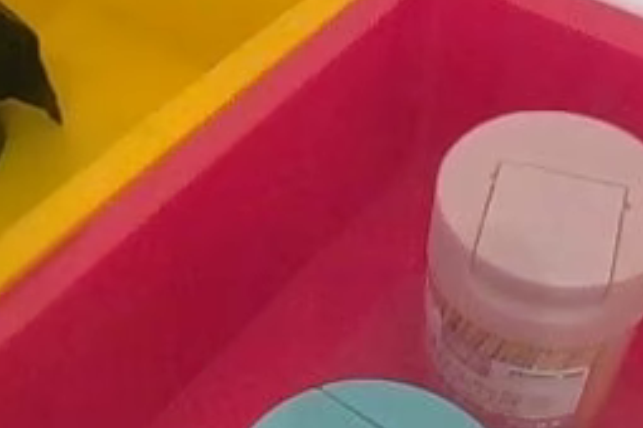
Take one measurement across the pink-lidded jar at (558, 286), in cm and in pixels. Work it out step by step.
Physical span ≈ 4.7 cm
Edge pixels: (430, 224), (638, 326)
Span in pixels = √((638 − 430)² + (326 − 224)²) = 232 px
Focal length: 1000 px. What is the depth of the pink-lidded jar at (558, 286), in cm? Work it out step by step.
Depth = focal length × physical span / span in pixels = 1000 × 4.7 / 232 = 20.3 cm
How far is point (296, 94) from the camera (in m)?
0.24
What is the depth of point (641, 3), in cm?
26.3
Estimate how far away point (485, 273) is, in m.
0.19
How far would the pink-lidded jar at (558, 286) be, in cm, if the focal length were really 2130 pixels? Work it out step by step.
Depth = focal length × physical span / span in pixels = 2130 × 4.7 / 232 = 43.2 cm
